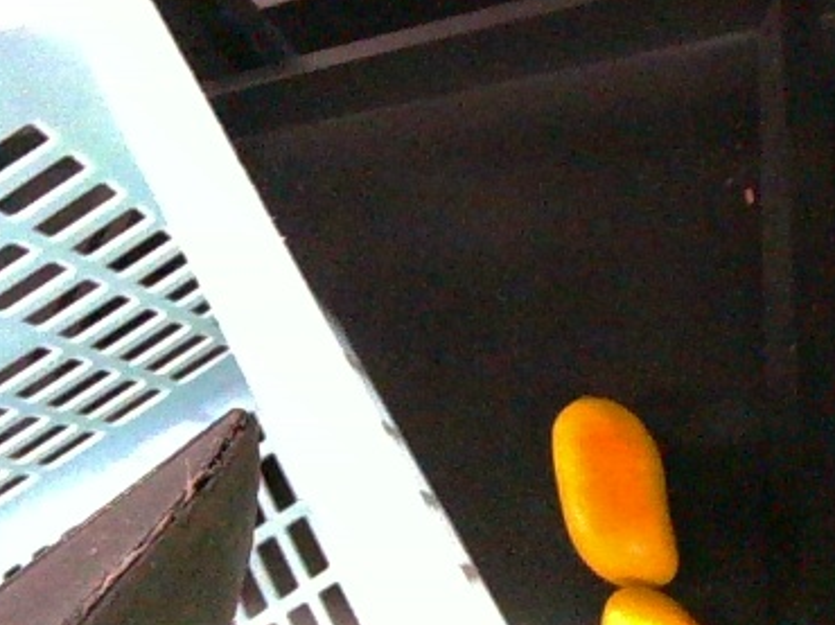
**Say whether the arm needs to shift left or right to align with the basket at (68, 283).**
left

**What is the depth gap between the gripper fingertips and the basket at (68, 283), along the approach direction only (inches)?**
approx. 6.3 inches

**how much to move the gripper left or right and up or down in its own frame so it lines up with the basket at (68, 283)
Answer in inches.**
left by 6.3 inches and down by 3.1 inches

